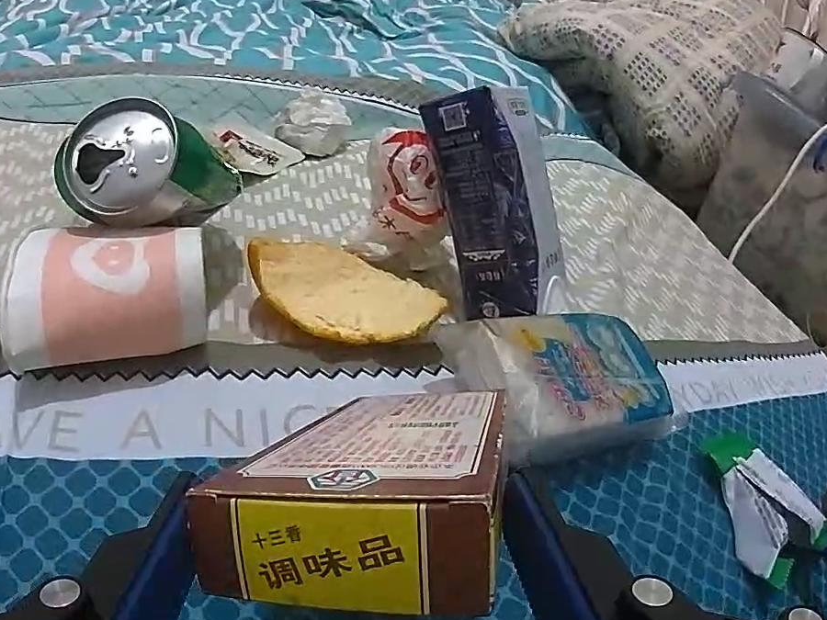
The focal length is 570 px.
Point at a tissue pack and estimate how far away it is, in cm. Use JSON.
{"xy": [567, 381], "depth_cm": 22.3}
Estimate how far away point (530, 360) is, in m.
0.227
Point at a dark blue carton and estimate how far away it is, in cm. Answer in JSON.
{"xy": [493, 207], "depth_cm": 25.8}
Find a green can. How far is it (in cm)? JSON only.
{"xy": [135, 161], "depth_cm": 21.4}
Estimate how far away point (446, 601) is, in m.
0.086
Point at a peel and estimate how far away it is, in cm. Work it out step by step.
Pixel: (342, 294)
Endpoints: (246, 254), (423, 336)
Apparent span = sqrt((423 - 246)^2 + (336 - 254)^2) = 195 px
Real span ≈ 8.8 cm
Distance from the camera = focal length * real span / apparent span = 570 * 8.8 / 195 = 25.7 cm
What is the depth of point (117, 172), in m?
0.213
